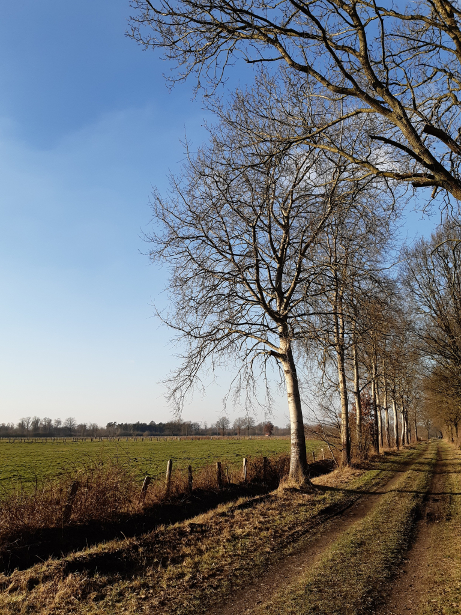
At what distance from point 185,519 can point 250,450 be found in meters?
31.6

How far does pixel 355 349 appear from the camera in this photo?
14930 millimetres

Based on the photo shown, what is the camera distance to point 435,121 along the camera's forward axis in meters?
6.79

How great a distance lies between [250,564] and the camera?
237 inches

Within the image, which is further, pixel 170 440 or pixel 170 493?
pixel 170 440

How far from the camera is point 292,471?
12031 millimetres

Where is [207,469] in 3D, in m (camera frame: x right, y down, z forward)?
(-0.85, 6.09, 14.09)

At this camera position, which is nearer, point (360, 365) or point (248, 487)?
point (248, 487)

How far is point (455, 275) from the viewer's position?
18.9 metres

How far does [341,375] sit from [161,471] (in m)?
12.6

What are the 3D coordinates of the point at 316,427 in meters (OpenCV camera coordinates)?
(3.79, 5.30, 16.58)

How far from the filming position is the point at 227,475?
48.2 feet

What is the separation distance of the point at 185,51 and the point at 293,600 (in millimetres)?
8635

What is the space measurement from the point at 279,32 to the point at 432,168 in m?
3.45

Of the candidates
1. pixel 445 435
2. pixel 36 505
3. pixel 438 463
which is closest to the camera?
pixel 36 505

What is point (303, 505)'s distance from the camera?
9.73 m

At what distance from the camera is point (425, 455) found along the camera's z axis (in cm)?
2681

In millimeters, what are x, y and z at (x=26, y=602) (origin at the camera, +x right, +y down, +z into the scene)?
(-2672, 3856, 4895)

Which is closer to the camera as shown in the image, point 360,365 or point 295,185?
point 295,185

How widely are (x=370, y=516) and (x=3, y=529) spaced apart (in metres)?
8.07

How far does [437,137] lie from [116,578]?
328 inches

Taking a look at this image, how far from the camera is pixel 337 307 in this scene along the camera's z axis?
11242 millimetres

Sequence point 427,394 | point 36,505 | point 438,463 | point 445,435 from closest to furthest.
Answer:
point 36,505, point 438,463, point 427,394, point 445,435
